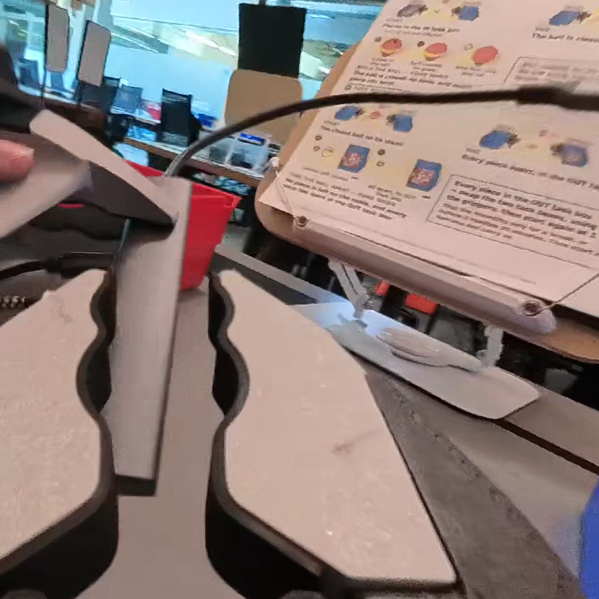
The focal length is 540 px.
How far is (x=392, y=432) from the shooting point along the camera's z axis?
89mm

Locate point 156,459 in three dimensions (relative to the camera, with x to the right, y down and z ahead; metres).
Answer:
(-0.035, 0.038, 0.123)

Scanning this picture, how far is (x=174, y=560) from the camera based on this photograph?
0.214 m

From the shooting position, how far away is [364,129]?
1.765ft

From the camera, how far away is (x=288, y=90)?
6.846 feet

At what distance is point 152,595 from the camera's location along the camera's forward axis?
19.3cm

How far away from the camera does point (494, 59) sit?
533 mm

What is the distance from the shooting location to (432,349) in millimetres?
600

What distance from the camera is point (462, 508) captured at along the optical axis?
79 millimetres

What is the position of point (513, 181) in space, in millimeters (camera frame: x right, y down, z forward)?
(154, -93, 483)

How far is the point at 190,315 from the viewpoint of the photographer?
48.9 cm
